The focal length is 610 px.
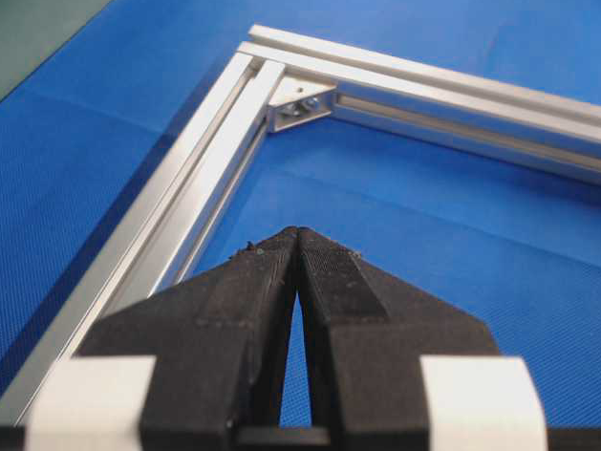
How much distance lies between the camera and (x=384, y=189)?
1.051 feet

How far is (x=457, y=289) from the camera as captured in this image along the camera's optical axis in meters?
0.282

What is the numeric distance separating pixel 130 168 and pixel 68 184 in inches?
1.27

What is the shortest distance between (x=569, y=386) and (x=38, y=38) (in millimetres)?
364

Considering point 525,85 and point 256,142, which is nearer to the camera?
point 256,142

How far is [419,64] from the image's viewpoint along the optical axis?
0.344 metres

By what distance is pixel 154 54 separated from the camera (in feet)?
1.260

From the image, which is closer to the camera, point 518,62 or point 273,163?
point 273,163

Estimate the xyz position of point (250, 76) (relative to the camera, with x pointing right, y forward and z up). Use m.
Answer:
(-0.028, 0.345, 0.085)

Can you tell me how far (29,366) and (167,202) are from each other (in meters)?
0.096

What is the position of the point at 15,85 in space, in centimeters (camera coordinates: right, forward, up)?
(-17.0, 35.7, 8.3)

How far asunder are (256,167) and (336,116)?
61mm

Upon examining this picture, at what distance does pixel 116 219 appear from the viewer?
29.6 cm

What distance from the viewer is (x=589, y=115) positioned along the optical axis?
0.324 meters

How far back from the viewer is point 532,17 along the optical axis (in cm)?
44.0

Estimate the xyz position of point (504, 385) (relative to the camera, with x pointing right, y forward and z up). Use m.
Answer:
(0.022, 0.065, -0.017)

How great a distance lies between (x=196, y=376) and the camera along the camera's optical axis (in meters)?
0.066

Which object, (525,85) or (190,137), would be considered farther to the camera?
(525,85)

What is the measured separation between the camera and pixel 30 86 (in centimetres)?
35.6

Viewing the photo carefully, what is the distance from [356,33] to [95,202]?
0.215 metres

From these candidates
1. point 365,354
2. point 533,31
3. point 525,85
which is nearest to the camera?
point 365,354

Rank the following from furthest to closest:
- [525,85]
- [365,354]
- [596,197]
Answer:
[525,85] > [596,197] > [365,354]
